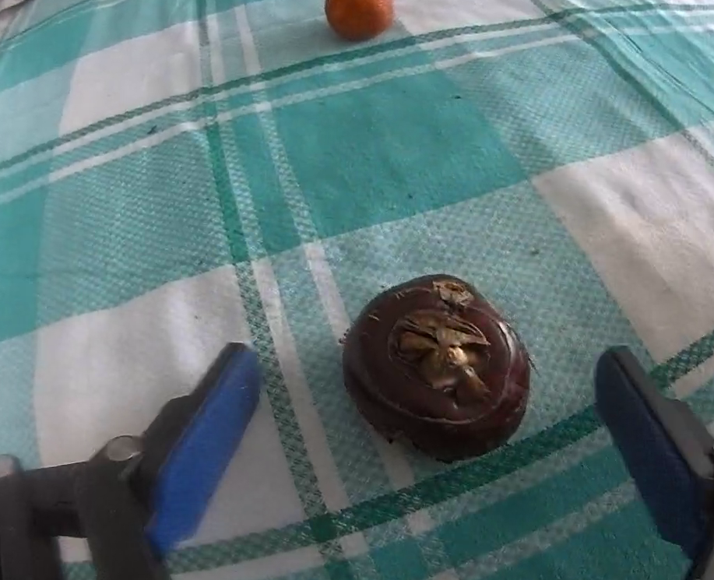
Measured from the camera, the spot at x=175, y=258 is 5.7 inches away.
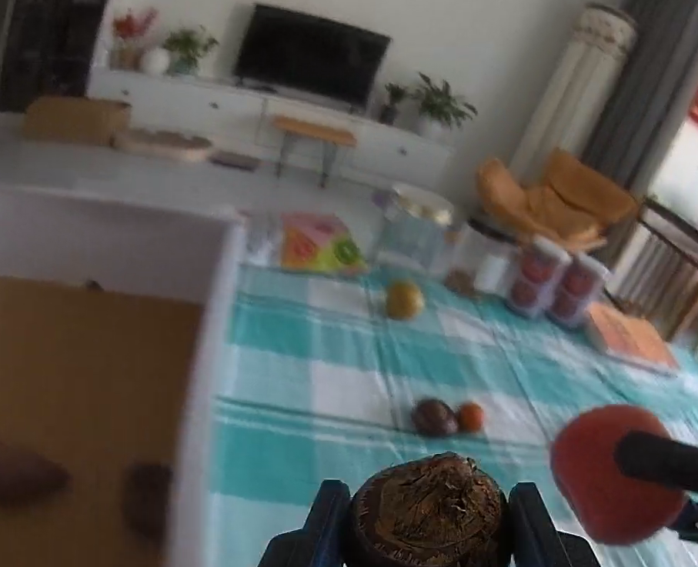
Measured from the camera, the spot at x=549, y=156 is 106.5 inches away.
